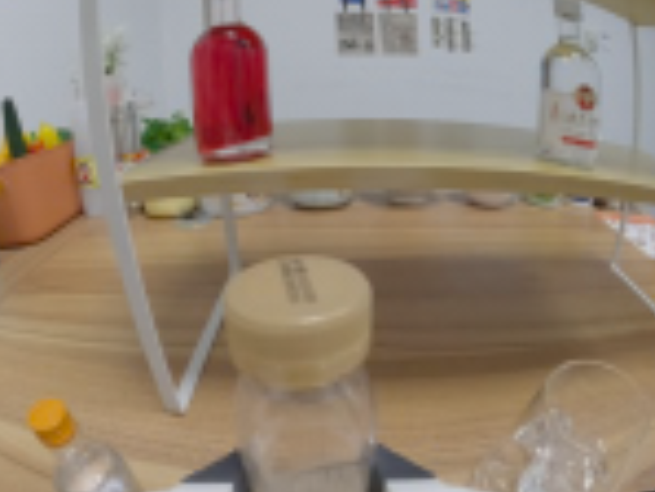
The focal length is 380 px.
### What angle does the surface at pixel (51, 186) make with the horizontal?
~82°

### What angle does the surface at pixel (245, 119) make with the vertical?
~3°

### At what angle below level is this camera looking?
~25°

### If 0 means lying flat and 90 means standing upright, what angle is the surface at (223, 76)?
~87°

